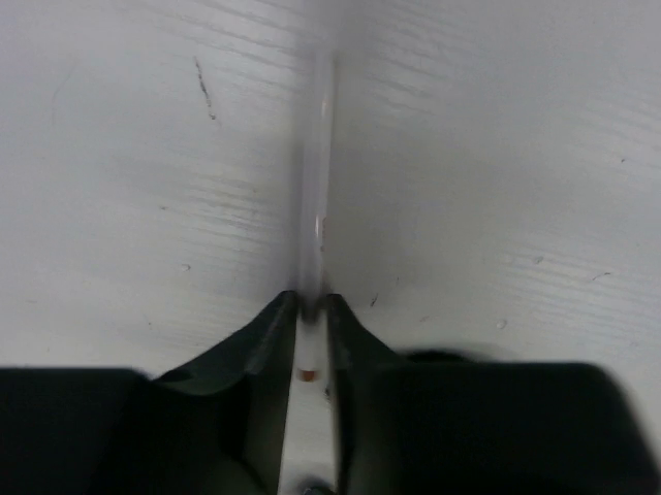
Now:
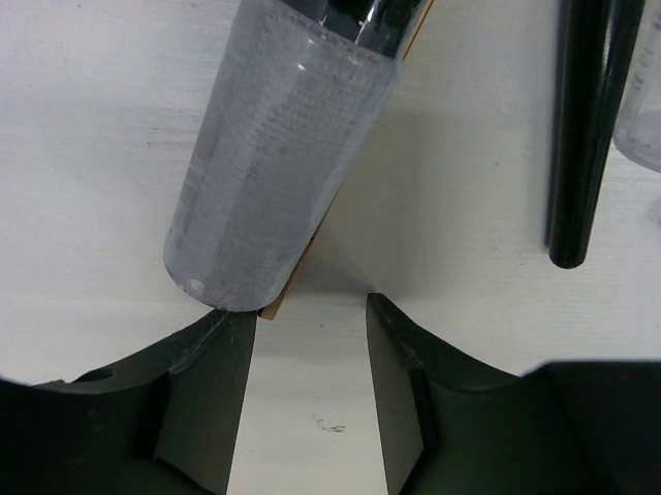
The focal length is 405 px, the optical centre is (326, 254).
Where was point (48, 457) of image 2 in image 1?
on the gripper
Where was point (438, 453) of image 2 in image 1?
on the gripper
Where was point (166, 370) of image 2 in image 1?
on the gripper
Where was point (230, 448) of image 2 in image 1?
on the gripper
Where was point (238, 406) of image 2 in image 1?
on the gripper
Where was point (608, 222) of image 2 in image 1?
out of view
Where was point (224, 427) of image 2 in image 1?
on the gripper
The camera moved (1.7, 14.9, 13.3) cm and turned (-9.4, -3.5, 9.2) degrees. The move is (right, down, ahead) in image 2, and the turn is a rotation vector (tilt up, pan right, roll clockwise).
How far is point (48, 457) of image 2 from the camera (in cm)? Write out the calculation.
In image 1: it moves with the camera, so can't triangulate
Depth ≈ 4.4 cm
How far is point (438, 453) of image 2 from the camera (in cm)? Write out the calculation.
In image 1: it moves with the camera, so can't triangulate
Depth ≈ 6.1 cm
